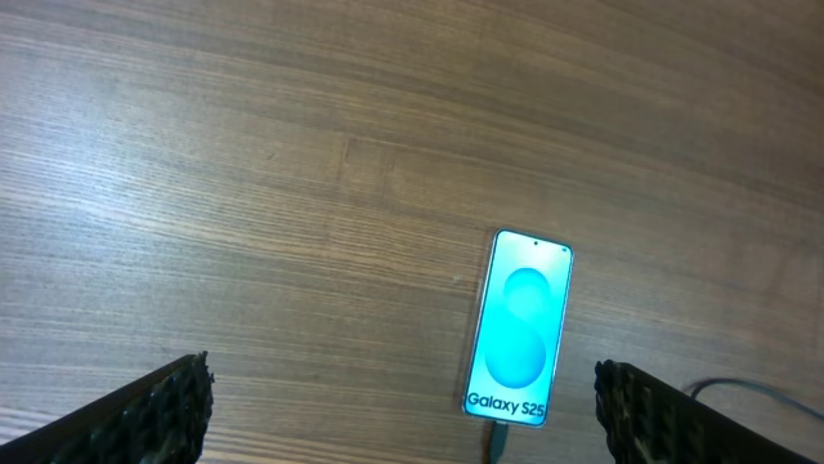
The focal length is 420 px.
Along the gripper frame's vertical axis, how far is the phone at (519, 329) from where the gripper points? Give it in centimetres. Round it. down 14 centimetres
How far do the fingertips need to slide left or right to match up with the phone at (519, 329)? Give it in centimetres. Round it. right 8 centimetres
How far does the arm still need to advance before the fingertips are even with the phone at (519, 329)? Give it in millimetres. about 193 millimetres
